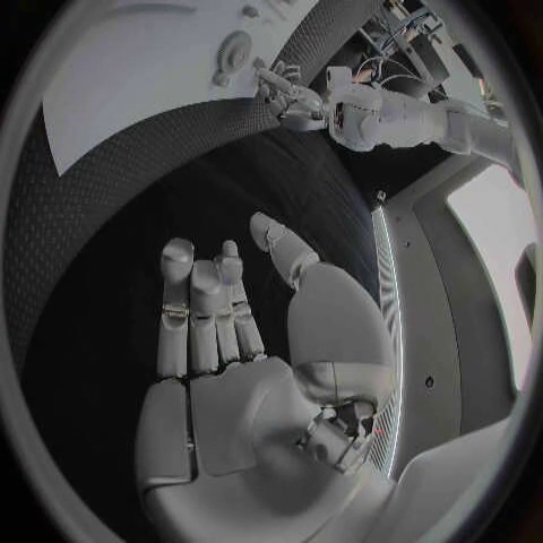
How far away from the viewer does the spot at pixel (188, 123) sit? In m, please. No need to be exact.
0.19
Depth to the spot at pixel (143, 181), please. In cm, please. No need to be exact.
19
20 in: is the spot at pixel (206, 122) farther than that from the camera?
no
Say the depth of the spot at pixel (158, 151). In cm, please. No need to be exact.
18
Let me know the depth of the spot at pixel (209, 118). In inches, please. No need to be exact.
9
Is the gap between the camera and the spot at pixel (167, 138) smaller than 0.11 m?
no
